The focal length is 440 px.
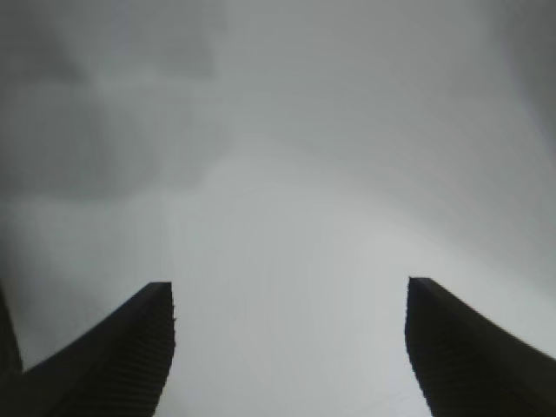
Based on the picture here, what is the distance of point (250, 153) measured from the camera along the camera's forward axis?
1.012 ft

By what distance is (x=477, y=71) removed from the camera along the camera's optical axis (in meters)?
0.31

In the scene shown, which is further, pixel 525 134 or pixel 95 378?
pixel 525 134

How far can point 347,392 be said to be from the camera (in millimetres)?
341

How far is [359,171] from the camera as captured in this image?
31.4 centimetres

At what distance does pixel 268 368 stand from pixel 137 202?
6.13 inches

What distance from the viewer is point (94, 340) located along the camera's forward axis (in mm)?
88

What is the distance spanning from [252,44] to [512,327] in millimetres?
274

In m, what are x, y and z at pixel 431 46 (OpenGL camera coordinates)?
(0.103, 0.105, -0.308)

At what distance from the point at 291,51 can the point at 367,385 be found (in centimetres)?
25.1

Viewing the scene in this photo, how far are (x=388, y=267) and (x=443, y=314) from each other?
23.3cm

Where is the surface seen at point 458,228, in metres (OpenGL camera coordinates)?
(0.129, -0.022, -0.326)

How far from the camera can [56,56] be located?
290 millimetres

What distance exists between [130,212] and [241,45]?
13.7 cm

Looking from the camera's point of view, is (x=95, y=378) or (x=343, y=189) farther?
(x=343, y=189)

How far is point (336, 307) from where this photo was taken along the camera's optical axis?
1.085 feet

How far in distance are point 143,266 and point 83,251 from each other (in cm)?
4.2

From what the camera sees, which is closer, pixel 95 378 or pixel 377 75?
pixel 95 378

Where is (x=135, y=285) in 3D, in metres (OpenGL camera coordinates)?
(-0.105, -0.062, -0.320)

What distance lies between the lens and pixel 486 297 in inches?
13.19

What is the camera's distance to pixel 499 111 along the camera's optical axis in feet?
1.04
